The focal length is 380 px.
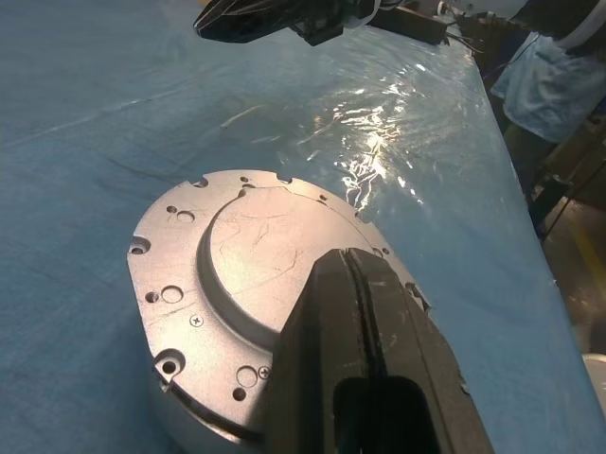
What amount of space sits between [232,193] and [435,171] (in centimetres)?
21.7

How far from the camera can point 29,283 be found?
131 mm

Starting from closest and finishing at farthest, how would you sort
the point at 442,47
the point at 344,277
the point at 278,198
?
the point at 344,277 < the point at 278,198 < the point at 442,47

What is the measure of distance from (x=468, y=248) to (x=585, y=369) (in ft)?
0.27

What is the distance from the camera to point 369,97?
0.40 meters

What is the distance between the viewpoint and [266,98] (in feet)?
1.04

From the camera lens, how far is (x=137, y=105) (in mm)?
252

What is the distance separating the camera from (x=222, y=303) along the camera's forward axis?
94mm

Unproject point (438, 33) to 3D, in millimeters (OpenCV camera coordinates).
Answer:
(281, -405, 759)

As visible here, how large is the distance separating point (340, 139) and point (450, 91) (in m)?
0.30

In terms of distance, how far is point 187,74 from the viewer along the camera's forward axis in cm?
31.4

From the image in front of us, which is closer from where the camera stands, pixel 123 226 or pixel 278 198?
pixel 278 198

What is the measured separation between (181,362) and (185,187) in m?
0.06

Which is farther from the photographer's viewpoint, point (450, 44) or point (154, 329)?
point (450, 44)

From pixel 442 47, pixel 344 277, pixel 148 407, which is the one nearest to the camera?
pixel 344 277

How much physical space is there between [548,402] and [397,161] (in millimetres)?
193

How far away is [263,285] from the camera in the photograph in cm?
9.9

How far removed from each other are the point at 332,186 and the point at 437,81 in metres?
0.39

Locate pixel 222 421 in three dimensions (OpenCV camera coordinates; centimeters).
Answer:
(-1.6, 3.9, 7.6)

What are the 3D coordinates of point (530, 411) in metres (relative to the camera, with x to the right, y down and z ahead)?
(0.090, 0.072, 0.144)

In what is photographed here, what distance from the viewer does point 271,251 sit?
10.9 cm

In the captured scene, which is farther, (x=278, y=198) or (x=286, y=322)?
(x=278, y=198)

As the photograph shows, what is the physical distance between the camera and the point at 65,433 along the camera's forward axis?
10.0cm
